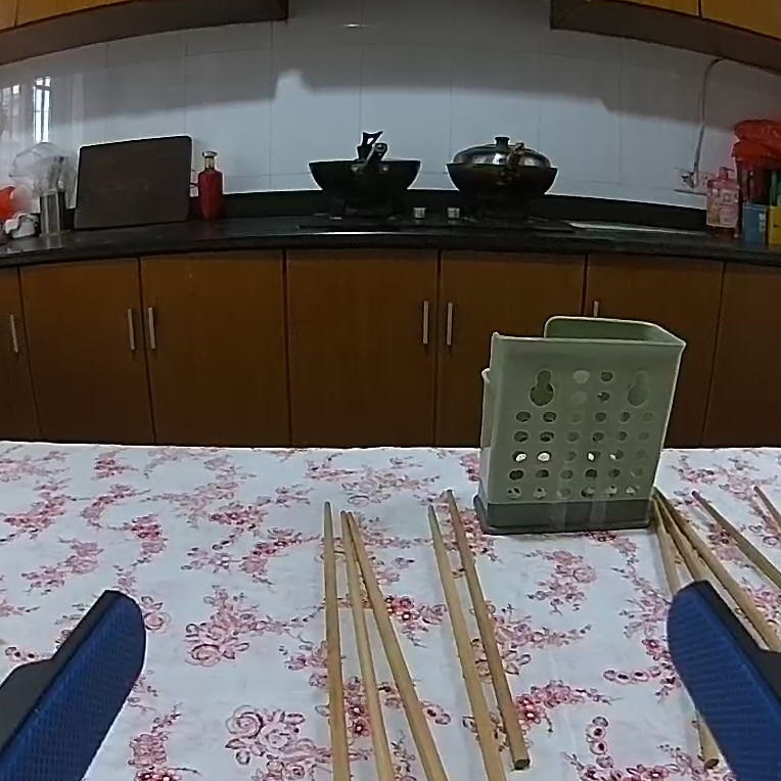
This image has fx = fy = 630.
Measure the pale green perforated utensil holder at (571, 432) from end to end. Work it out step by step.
Physical span ≈ 15.7 cm
Opposite edges: (573, 531), (586, 317)
Apparent span = sqrt((586 - 573)^2 + (531 - 317)^2) = 214 px
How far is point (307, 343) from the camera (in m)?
1.573
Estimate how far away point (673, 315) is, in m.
1.595
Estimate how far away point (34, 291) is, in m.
1.473
